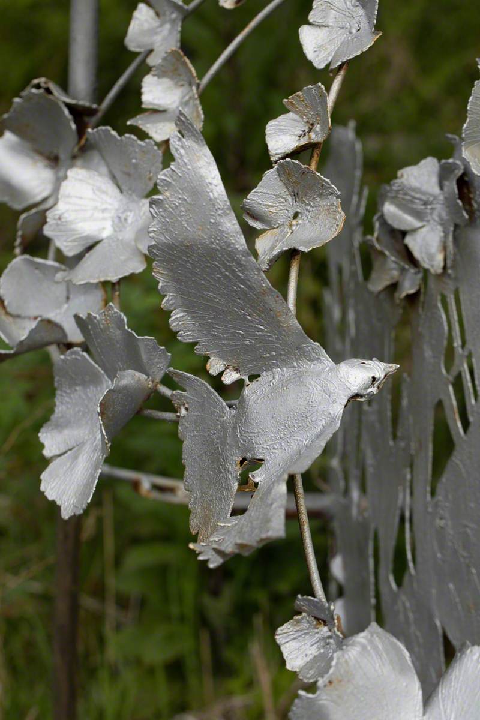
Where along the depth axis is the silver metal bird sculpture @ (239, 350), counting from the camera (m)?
Around 0.427 m
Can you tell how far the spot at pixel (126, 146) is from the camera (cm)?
Around 52.5 cm
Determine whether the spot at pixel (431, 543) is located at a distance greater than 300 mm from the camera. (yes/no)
Yes
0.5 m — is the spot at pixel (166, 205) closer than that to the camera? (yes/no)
Yes
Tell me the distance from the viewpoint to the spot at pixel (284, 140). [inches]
Around 17.4 in
